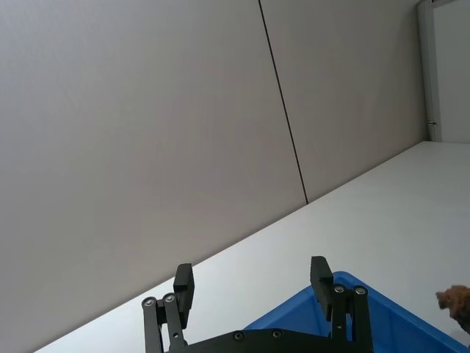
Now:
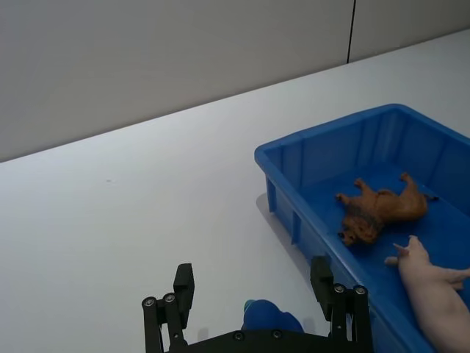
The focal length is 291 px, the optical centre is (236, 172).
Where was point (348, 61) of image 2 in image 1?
[307, 201]
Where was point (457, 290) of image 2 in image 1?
out of view
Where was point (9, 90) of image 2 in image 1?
out of view
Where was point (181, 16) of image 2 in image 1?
[144, 207]
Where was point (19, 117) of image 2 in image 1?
out of view
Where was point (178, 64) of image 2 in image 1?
[147, 246]
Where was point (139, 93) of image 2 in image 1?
[113, 281]
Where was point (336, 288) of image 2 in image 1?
on the gripper
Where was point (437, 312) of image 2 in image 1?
out of view
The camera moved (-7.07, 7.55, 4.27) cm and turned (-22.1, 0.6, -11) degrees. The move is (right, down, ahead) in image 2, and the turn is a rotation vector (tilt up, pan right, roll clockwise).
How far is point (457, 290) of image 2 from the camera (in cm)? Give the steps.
In image 1: out of view, so can't triangulate
Depth ≈ 21.2 cm
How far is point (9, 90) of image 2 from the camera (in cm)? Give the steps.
In image 1: out of view, so can't triangulate
Depth ≈ 40.1 cm
